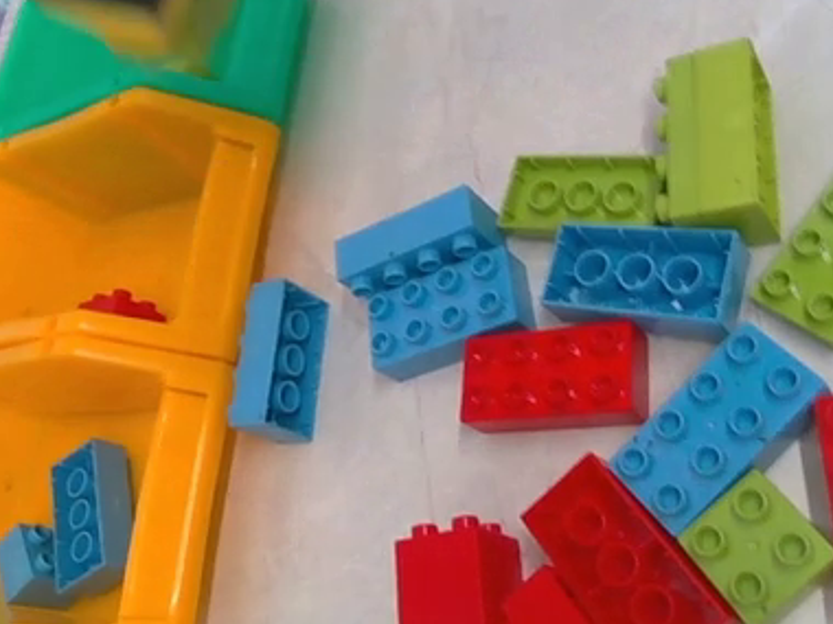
> If you measured the blue lego brick @ [742, 408] with a tape, what would you get along its longest side?
6.2 centimetres
> Tell me how wide the blue lego brick @ [742, 408] is.
3.1 centimetres
> will need to grip the small green brick @ [752, 544], how wide is it
3.3 centimetres
> distance from the small green brick @ [752, 544] to the blue lego brick @ [742, 408]?
3.9 centimetres
